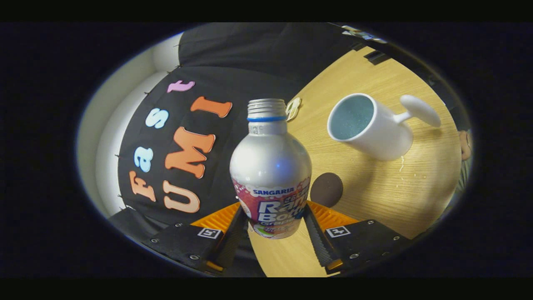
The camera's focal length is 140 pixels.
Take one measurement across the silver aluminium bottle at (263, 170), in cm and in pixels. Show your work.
Physical size ≈ 5.7 cm
Edge pixels: (232, 180), (308, 156)
Size in the image = √((308 - 232)² + (180 - 156)²) = 80 px
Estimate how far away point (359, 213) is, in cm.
11.7
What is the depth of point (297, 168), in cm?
8.4
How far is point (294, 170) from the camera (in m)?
0.083
